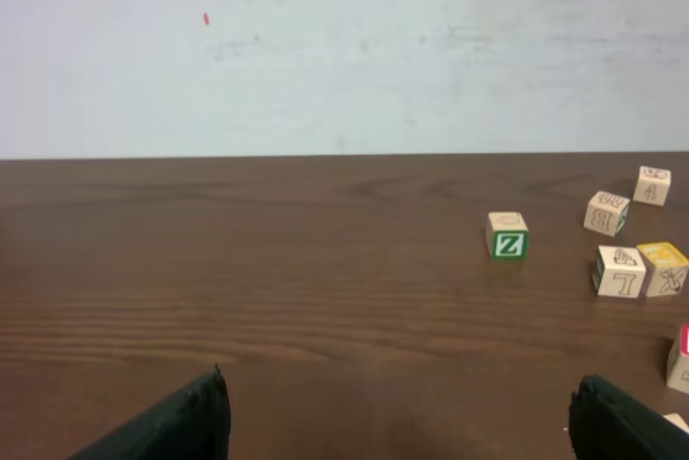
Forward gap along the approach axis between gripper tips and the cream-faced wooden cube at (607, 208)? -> Approx. 32.8cm.
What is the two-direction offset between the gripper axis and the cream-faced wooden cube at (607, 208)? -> Shift 18.8cm right and 10.0cm down.
